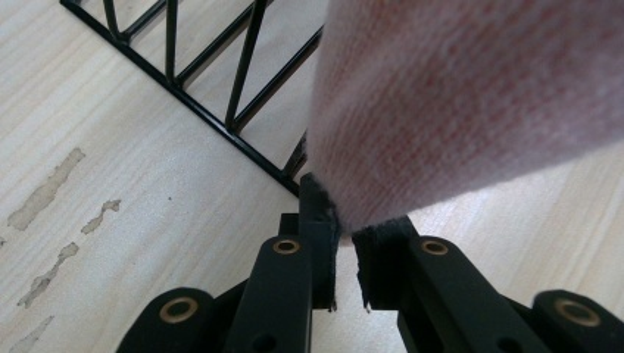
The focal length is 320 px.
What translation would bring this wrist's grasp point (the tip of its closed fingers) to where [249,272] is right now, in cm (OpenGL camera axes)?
(-3.6, -3.3, -2.1)

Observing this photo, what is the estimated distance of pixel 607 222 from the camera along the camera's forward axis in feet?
0.500

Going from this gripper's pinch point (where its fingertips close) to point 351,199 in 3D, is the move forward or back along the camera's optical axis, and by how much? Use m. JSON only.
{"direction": "back", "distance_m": 0.030}

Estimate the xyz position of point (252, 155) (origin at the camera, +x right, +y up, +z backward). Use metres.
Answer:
(-0.026, 0.009, -0.140)

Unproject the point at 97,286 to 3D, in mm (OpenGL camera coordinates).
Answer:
(-87, -44, -128)

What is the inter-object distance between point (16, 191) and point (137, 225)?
0.168ft

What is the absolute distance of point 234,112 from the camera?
138 millimetres

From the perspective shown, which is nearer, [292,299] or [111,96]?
[292,299]

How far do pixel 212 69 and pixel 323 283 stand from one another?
112 millimetres

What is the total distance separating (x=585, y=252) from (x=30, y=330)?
24.1 cm

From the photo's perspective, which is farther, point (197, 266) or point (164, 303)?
point (197, 266)

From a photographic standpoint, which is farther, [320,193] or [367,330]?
[367,330]

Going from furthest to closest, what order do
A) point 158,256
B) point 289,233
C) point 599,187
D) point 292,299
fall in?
1. point 599,187
2. point 158,256
3. point 289,233
4. point 292,299

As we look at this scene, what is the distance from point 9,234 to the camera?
0.128m

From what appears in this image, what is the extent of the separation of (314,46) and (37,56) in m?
0.124

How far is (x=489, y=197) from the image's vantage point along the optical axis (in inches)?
5.87

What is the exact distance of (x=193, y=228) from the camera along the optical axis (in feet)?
0.443

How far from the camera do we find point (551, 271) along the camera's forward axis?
146 millimetres

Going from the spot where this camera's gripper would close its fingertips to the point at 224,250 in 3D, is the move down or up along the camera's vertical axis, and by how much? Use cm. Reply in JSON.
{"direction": "down", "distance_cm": 2.4}

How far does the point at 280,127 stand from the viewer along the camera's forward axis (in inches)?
5.74

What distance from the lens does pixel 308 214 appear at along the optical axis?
8.4cm

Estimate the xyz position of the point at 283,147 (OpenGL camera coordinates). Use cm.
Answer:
(-1.3, 1.3, -14.4)

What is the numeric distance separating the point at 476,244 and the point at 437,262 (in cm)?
9.2

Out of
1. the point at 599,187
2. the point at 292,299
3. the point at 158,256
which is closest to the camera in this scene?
the point at 292,299

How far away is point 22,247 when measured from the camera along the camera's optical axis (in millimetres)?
128

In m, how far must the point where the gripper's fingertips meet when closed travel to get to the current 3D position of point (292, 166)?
0.036

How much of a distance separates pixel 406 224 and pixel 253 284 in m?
0.042
